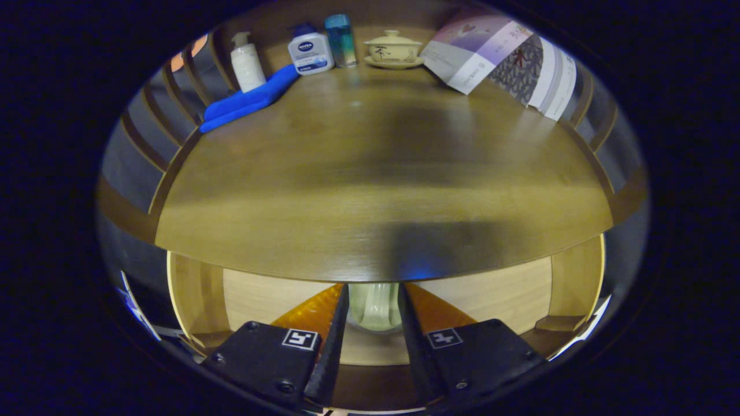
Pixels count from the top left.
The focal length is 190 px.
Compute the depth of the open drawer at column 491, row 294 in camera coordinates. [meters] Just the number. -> 0.175
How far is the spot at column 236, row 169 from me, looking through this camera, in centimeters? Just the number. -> 12.1
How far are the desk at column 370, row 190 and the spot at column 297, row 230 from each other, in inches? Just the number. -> 1.9
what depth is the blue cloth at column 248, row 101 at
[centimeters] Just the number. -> 15.4
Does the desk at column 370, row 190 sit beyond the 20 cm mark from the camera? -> No
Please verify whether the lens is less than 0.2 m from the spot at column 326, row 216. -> Yes
